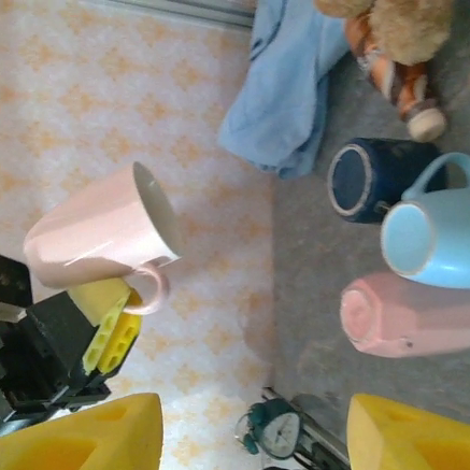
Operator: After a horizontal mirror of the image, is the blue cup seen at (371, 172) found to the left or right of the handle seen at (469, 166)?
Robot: right
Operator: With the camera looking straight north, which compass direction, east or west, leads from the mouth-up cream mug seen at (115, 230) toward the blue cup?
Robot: east
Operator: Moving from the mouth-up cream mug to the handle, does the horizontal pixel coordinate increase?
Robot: yes
